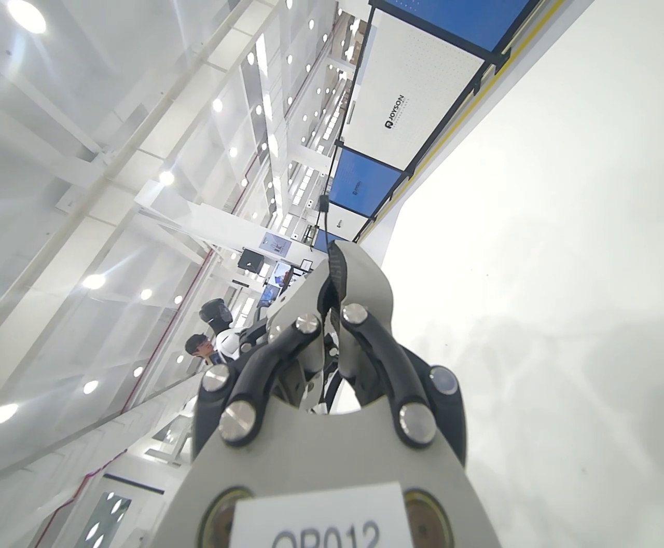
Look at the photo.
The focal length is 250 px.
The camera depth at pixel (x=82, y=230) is 395cm.
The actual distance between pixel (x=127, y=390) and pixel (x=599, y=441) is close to 865cm.
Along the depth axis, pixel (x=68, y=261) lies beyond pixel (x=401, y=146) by 104cm.
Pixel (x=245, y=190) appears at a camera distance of 683cm.
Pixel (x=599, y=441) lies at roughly 12cm from the camera.
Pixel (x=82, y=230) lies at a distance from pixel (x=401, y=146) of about 534cm.
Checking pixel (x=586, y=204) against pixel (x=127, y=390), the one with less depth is pixel (x=586, y=204).
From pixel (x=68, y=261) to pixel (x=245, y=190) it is 411cm.
